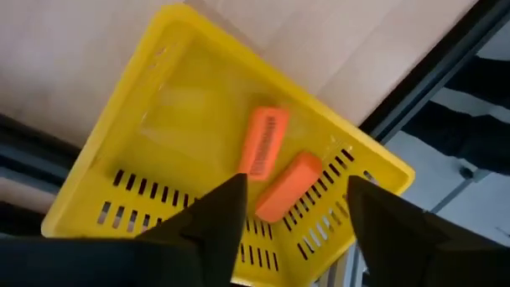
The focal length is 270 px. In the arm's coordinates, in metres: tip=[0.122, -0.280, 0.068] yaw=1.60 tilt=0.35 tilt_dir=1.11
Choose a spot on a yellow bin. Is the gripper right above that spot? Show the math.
Yellow bin: pixel (193, 111)
Going straight down, the gripper lands at: (255, 121)
Error right in the picture ≈ -0.035 m
Error up in the picture ≈ 0.005 m
Picture right, in the arm's axes = (cos(yaw), sin(yaw)) = (cos(1.60), sin(1.60)) = (-0.029, 1.000)
Picture up, in the arm's axes = (-sin(yaw), cos(yaw)) = (-1.000, -0.029)
Move = error right * picture right + error up * picture up = -0.035 * (-0.029, 1.000) + 0.005 * (-1.000, -0.029) = (-0.004, -0.035) m
Goal = tip + move = (0.122, -0.280) + (-0.004, -0.035) = (0.118, -0.315) m
Length of the move = sqrt((-0.004)^2 + (-0.035)^2) = 0.035 m
Lined up (within 0.02 m)? 0.035 >= 0.02, so no
